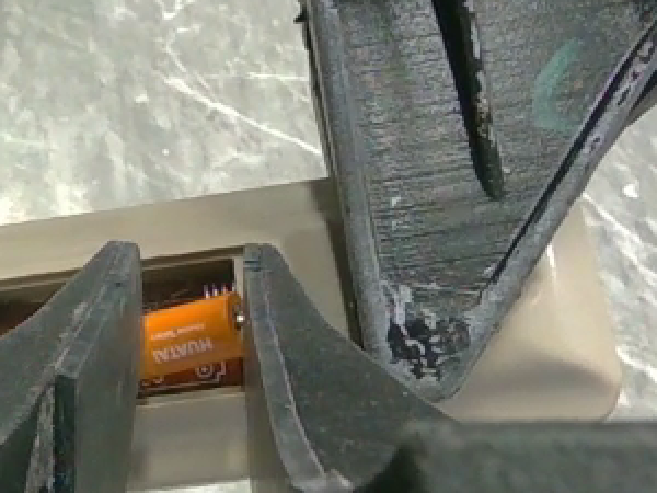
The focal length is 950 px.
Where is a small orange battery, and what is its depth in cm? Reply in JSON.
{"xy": [189, 336], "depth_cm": 15.3}
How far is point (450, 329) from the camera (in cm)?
14.2
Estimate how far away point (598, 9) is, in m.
0.156
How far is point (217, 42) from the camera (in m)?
0.560
